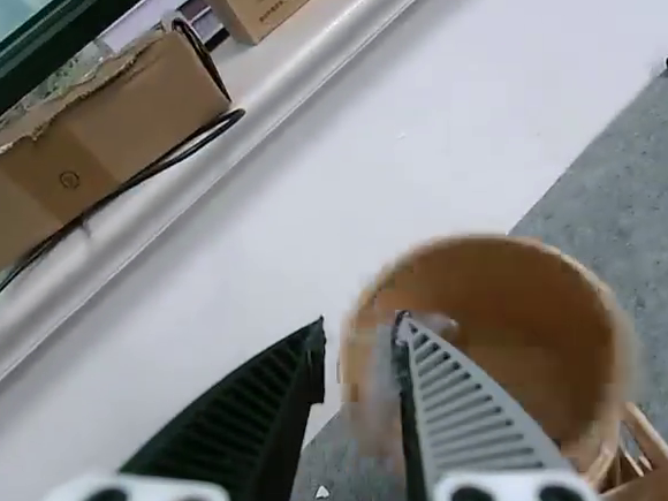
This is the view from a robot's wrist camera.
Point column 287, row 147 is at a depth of 364 millimetres.
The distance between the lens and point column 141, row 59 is 288 millimetres.
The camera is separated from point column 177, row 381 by 384 millimetres.
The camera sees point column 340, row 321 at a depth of 437 millimetres.
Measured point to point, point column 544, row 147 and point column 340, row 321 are 250 millimetres apart.
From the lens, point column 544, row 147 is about 484 millimetres away.
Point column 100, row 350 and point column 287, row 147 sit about 186 millimetres from each other.
